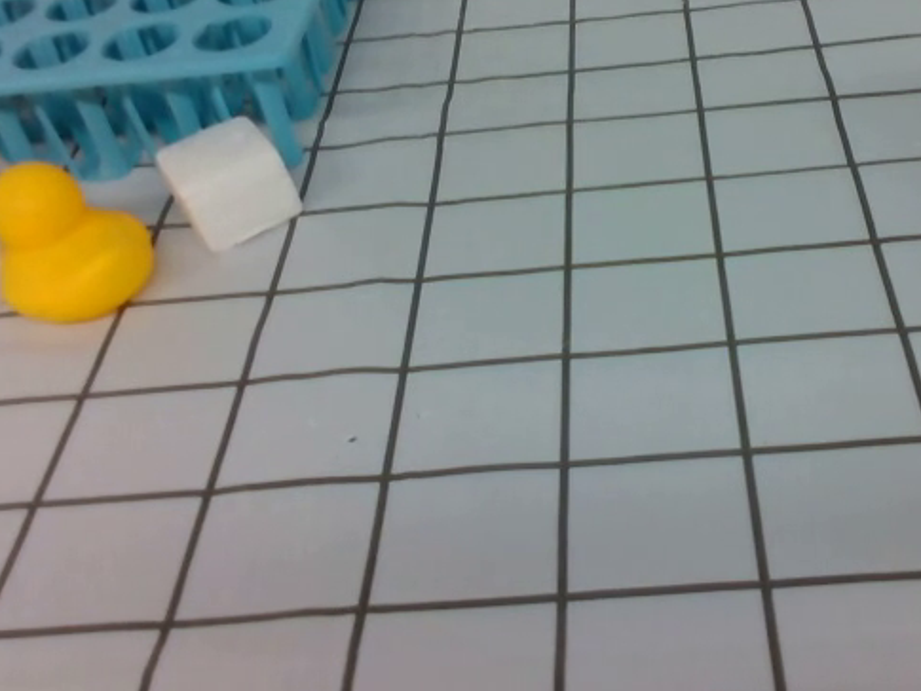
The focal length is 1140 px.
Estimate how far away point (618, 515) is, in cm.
28.2
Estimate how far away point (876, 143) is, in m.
0.381
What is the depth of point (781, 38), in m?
0.435
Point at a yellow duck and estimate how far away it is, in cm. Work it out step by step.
Position in the image: (76, 261)
Endpoints: (74, 181), (74, 321)
Apparent size = 321 - 181 = 140 px
Real size ≈ 4.2 cm
Depth = focal length * real size / apparent size = 1140 * 4.2 / 140 = 34.2 cm
